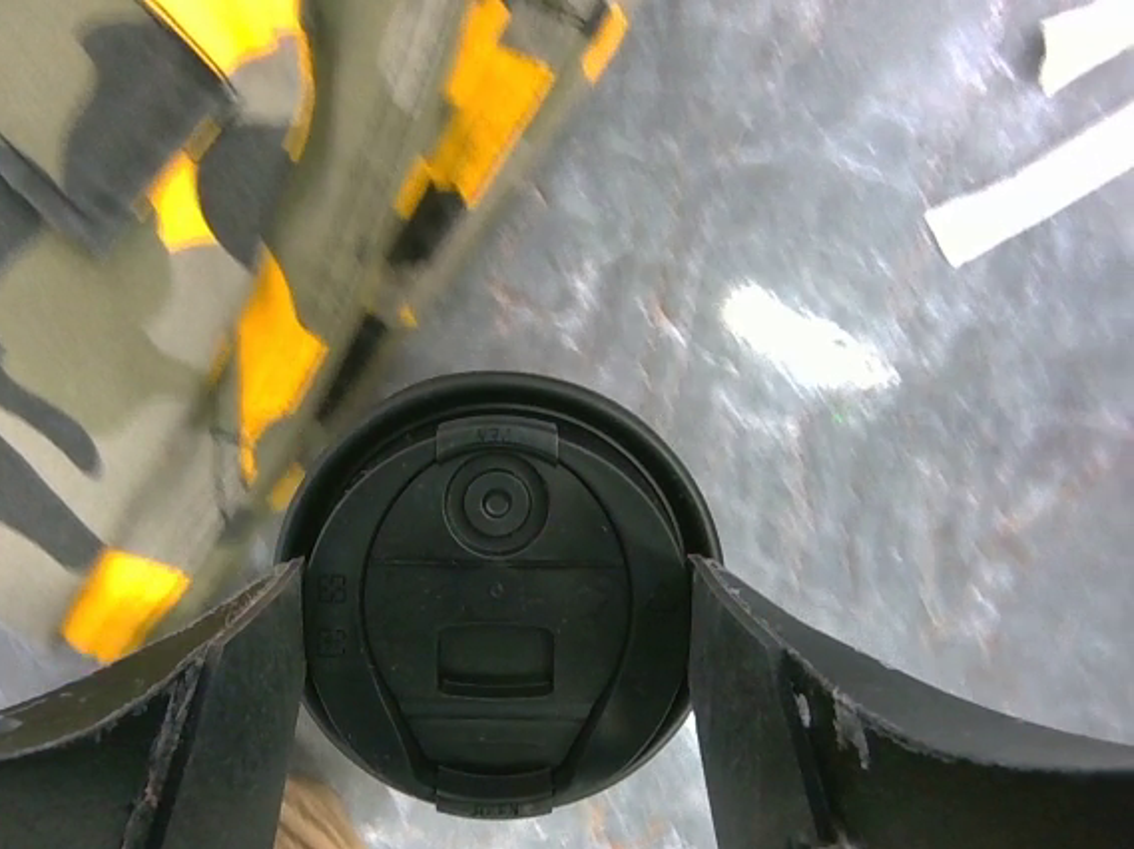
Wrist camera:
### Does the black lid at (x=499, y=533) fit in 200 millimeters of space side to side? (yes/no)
Yes.

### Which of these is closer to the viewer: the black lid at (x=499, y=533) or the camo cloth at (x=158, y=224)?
The black lid.

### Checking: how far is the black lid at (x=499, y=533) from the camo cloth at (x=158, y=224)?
Around 5.2 inches.

